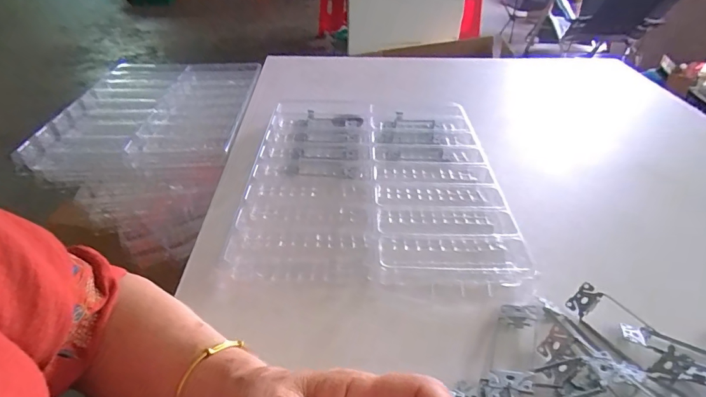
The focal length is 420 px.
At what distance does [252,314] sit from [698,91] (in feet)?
7.767

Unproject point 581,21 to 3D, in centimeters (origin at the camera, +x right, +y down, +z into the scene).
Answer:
(122.0, -94.8, 224.5)

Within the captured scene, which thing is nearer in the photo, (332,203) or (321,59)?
(332,203)

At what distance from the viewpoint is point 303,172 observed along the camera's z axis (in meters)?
0.627

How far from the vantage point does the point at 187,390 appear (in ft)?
0.948

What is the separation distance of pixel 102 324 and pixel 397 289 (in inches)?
10.87

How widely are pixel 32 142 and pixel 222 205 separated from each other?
37.6cm

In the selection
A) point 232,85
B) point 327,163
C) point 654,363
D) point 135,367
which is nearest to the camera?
point 135,367

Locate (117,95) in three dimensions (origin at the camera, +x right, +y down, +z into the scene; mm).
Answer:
(-491, -216, 876)

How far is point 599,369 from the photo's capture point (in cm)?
34.3

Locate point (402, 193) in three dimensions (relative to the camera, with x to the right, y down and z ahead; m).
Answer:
(0.070, -0.008, 0.596)

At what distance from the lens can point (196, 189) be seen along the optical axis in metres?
0.759

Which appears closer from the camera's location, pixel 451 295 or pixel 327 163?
pixel 451 295

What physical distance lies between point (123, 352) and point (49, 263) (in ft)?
0.286

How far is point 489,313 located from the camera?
425 millimetres

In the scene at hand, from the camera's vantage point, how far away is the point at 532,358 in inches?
15.53

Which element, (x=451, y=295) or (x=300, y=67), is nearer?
(x=451, y=295)

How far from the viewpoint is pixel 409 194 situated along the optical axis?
59.5 cm

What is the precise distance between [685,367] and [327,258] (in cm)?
35.3

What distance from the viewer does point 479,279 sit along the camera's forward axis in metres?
0.462

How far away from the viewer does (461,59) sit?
41.82 inches

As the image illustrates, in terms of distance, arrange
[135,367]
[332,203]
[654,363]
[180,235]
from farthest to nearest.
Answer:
1. [180,235]
2. [332,203]
3. [654,363]
4. [135,367]

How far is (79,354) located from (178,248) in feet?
1.693
